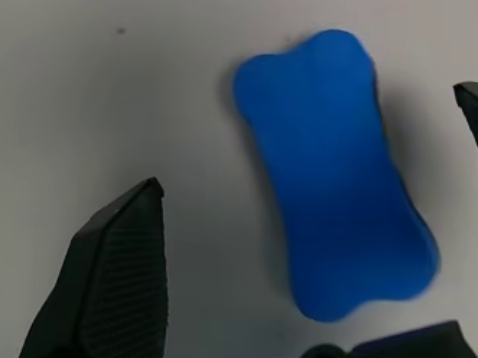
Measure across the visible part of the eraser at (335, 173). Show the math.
Real size ≈ 3.0 cm
Edges: (273, 192), (390, 158)
Size in the image = √((390 − 273)² + (192 − 158)²) = 122 px
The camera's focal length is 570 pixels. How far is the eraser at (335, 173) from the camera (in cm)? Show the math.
Depth = focal length × real size / size in the image = 570 × 3.0 / 122 = 14.0 cm
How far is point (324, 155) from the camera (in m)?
0.140
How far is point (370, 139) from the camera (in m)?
0.139
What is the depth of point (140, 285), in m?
0.103
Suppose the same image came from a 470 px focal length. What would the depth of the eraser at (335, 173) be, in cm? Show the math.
Depth = focal length × real size / size in the image = 470 × 3.0 / 122 = 11.6 cm
